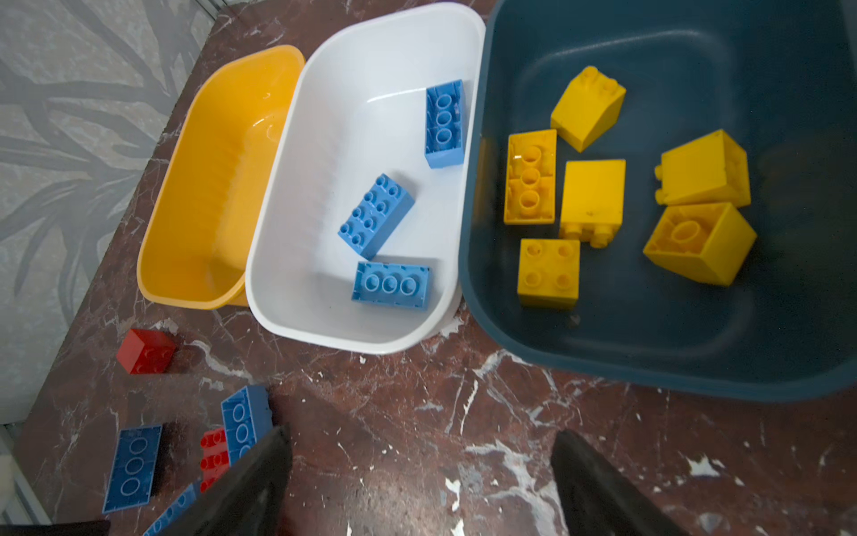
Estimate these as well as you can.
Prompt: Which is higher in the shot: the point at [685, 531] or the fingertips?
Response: The fingertips

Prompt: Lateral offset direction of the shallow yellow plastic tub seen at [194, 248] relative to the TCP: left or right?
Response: Left

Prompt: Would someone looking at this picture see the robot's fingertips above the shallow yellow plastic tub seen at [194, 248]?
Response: No

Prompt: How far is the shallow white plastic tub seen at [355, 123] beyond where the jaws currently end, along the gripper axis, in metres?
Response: 0.277 m

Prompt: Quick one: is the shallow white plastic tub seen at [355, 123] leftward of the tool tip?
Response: Yes

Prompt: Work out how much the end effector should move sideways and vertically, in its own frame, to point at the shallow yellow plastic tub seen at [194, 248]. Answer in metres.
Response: 0.241 m left, 0.042 m down

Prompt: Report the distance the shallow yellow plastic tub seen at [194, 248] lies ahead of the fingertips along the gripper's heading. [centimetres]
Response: 24.8 cm

